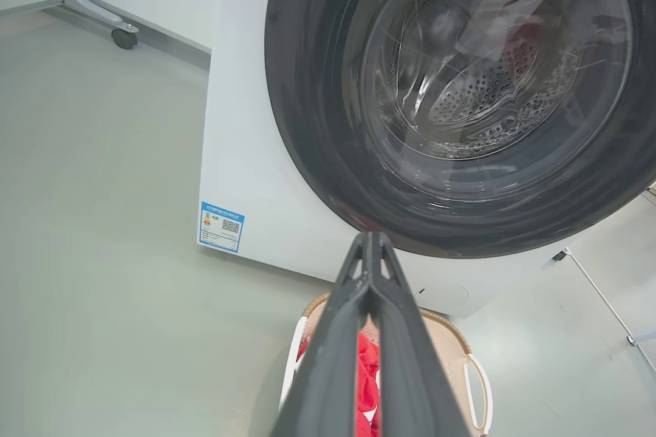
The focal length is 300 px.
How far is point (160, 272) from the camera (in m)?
0.514
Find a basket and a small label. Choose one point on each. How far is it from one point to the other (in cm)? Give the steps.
Basket: at (454, 351), depth ≈ 52.5 cm
Small label: at (222, 223), depth ≈ 51.3 cm
Gap in the image plane ≈ 46.7 cm
Depth gap = 52.5 − 51.3 = 1.2 cm
Distance = √(gap in the image plane² + depth gap²) = √(46.7² + 1.2²) = 46.7 cm
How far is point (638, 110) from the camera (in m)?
0.330
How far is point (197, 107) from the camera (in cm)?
84.4
